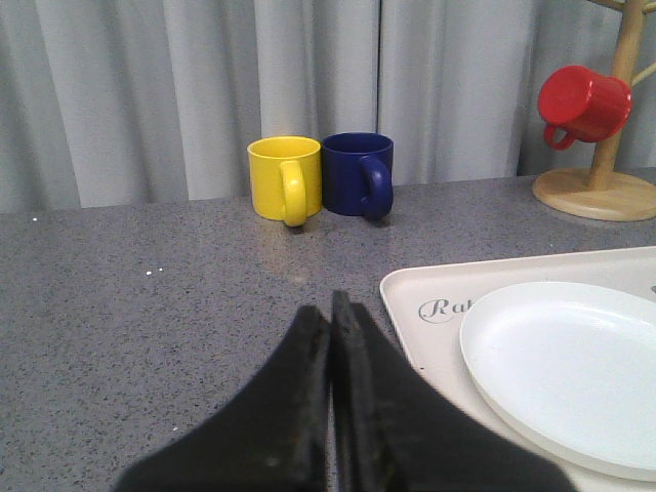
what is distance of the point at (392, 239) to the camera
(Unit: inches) 21.9 inches
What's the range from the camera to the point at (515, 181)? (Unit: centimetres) 70.1 centimetres
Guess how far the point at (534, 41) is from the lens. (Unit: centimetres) 63.8 centimetres
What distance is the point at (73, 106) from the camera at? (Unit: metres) 0.601 metres
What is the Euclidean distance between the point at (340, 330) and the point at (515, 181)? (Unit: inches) 25.7 inches
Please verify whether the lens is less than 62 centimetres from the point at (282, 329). yes
